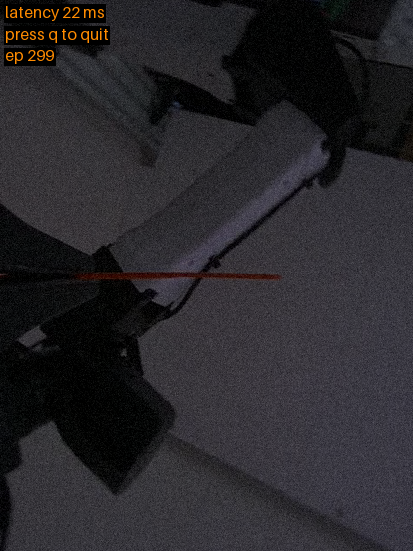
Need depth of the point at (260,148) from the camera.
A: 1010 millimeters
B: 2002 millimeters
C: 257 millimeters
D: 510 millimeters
C: 257 millimeters
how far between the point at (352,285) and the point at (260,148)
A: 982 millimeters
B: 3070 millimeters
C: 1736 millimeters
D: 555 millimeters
D: 555 millimeters
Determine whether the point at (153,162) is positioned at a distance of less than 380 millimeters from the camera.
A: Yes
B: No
B: No
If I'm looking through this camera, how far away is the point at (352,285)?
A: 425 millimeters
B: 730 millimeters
B: 730 millimeters
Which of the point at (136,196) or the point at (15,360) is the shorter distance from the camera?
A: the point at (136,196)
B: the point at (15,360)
B: the point at (15,360)
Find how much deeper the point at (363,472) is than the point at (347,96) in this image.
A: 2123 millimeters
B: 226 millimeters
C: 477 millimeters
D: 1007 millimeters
C: 477 millimeters
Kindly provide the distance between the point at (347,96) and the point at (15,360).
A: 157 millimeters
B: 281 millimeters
B: 281 millimeters
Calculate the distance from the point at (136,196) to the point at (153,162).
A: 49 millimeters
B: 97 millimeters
B: 97 millimeters
